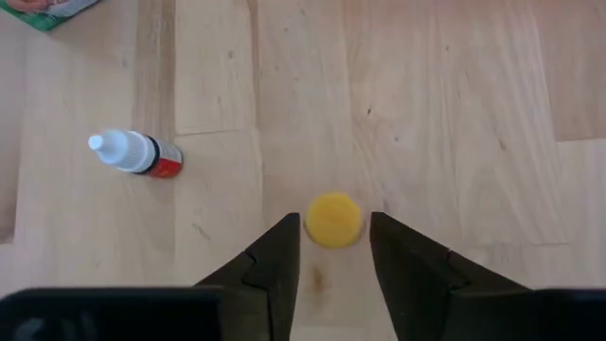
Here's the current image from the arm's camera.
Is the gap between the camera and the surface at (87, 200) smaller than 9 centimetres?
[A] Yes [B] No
B
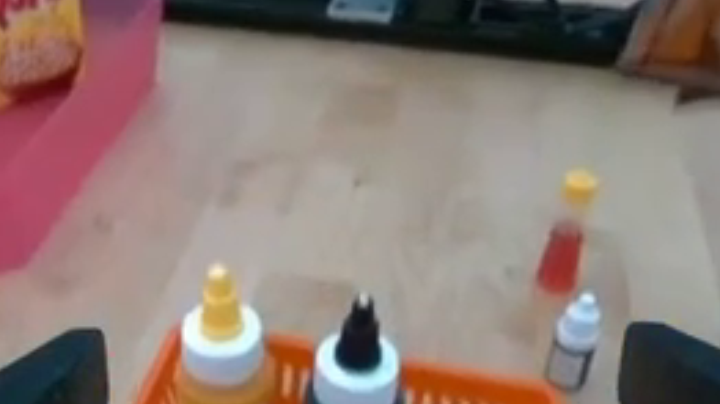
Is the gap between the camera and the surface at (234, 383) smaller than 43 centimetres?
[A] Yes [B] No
A
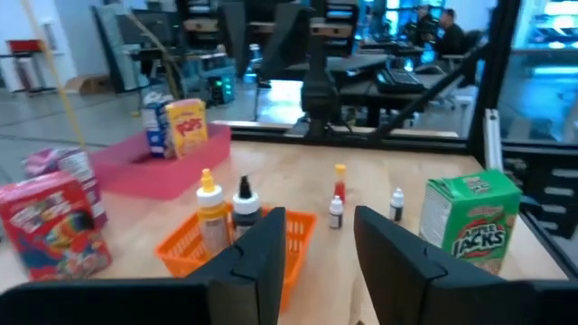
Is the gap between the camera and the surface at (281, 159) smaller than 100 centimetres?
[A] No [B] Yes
B
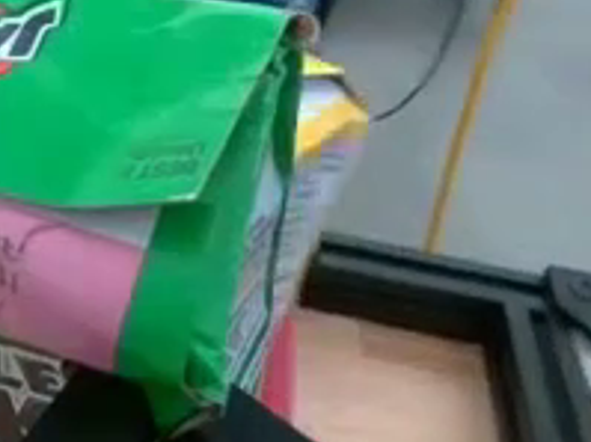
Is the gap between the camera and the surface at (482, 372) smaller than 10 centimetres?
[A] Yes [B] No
B
